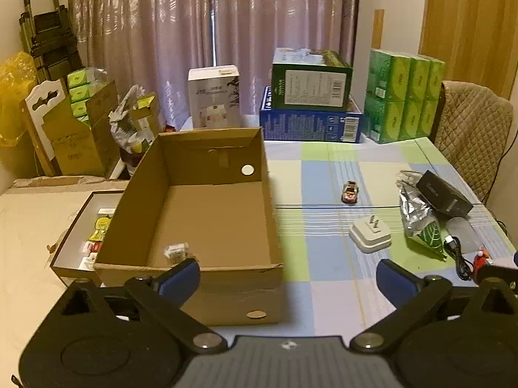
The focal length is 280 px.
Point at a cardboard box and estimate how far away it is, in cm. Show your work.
Location: (282, 124)
Edge pixels: (259, 112), (361, 124)
Size in pixels = √((361 - 259)² + (124 - 112)²) = 103 px
Real size ≈ 27.8 cm
Distance = focal length × real size / size in pixels = 280 × 27.8 / 103 = 75.6 cm
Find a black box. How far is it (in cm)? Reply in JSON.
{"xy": [444, 198], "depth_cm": 45.2}
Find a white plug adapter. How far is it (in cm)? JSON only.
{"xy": [369, 233], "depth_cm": 45.3}
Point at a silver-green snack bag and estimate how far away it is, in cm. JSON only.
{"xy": [420, 223], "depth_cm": 46.1}
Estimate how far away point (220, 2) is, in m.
1.266
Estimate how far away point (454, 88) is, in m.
0.785
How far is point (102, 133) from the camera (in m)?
1.056
